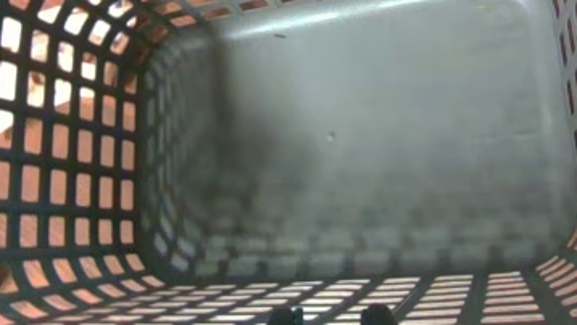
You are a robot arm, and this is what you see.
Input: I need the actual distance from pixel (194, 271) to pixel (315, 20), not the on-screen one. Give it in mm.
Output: Somewhere around 242 millimetres.
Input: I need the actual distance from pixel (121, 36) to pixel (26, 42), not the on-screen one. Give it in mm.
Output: Somewhere around 90 millimetres.
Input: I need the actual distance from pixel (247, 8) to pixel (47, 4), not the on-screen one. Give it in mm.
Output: Somewhere around 156 millimetres.
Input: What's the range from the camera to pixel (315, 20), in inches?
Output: Looks like 18.0 inches.
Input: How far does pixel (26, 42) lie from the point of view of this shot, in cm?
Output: 40.3 centimetres, roughly.
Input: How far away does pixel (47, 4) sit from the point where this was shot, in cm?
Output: Somewhere near 42.2 centimetres.
